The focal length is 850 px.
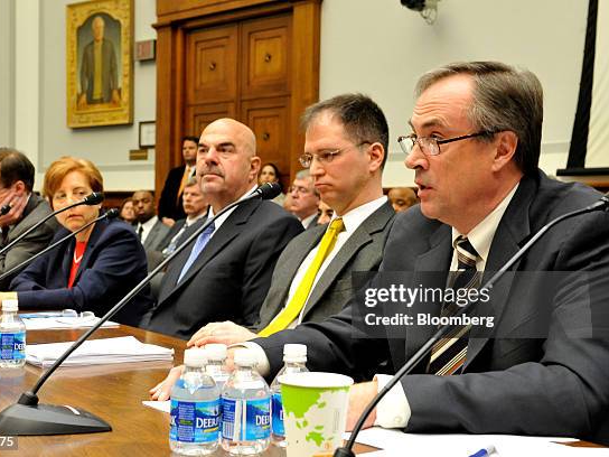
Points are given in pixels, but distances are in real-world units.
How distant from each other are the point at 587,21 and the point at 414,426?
4.72 meters

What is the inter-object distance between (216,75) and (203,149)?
526 centimetres

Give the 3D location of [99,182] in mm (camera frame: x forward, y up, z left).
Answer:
(3784, 208, 920)

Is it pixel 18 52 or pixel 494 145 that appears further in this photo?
pixel 18 52

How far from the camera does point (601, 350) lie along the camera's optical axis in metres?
1.49

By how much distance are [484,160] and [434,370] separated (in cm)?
45

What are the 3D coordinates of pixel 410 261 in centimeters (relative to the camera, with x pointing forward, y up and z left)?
(198, -8, -25)

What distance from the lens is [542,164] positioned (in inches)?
229

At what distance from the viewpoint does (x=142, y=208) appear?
8170mm

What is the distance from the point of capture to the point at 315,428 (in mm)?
1170

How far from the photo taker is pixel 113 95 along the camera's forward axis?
9255 millimetres

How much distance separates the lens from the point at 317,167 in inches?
107

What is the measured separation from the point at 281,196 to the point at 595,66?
9.06 ft

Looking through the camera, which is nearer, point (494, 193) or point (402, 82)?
point (494, 193)

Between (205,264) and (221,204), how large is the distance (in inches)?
14.9

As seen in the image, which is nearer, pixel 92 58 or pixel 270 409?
pixel 270 409

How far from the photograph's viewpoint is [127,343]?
90.8 inches

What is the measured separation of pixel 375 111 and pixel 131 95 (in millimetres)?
6751

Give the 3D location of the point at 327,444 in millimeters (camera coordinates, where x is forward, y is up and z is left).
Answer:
(1182, -300, -32)

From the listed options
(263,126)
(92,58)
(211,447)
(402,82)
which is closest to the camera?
(211,447)

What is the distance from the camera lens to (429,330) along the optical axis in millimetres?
1817

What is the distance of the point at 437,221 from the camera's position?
202cm

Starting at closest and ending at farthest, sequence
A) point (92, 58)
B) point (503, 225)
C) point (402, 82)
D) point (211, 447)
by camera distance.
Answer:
point (211, 447), point (503, 225), point (402, 82), point (92, 58)
